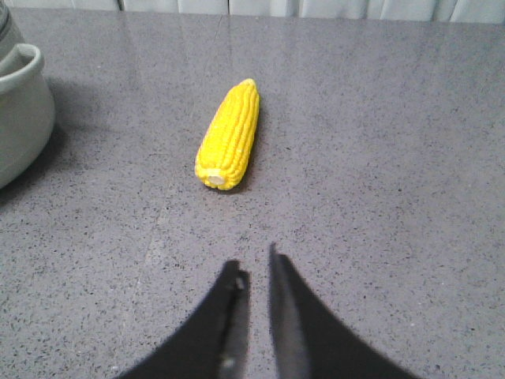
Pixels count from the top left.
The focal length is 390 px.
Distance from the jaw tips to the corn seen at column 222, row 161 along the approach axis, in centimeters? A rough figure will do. 25 centimeters
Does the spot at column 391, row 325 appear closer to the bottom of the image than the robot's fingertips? Yes
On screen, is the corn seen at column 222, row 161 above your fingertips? Yes
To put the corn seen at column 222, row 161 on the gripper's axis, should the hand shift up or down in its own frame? Down
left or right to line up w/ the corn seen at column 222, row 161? Left
